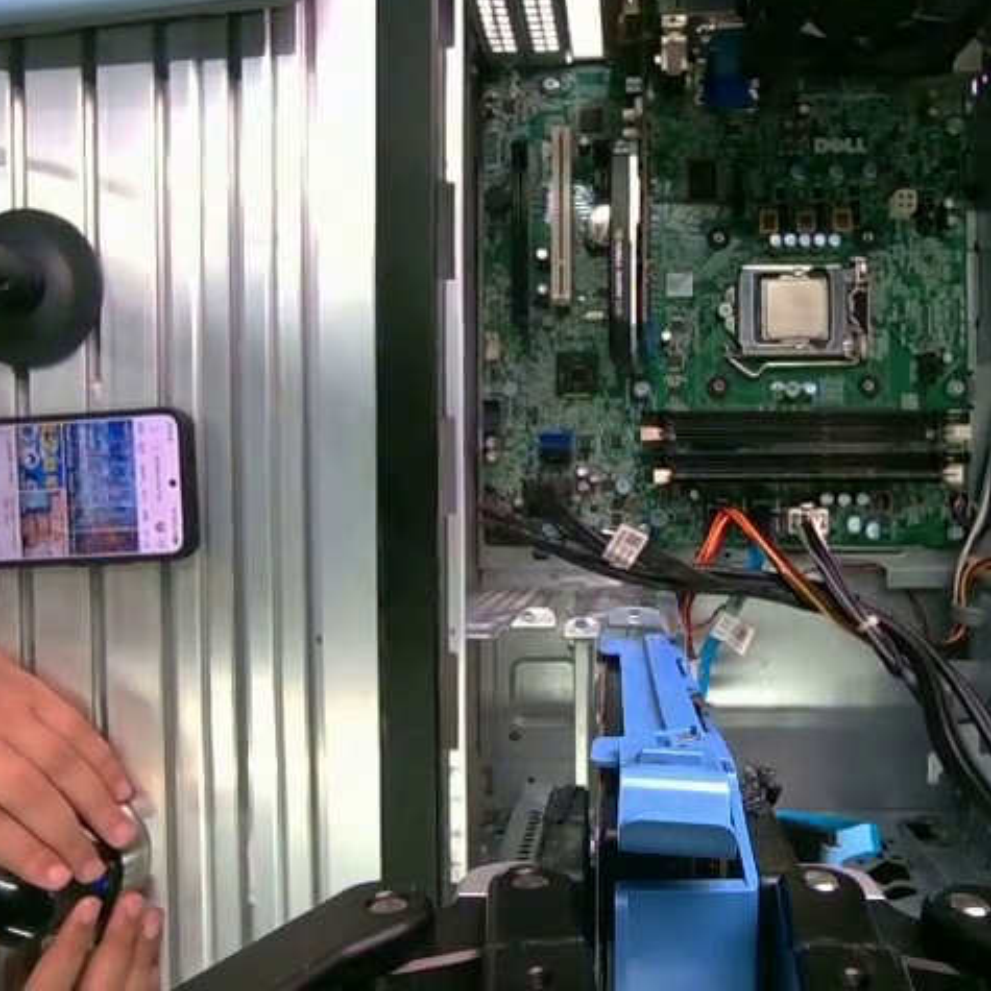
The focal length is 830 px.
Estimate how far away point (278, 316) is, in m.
0.437
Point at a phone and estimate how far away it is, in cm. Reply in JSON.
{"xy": [67, 487], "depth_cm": 42.9}
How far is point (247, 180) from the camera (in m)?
0.436
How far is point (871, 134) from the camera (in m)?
0.411
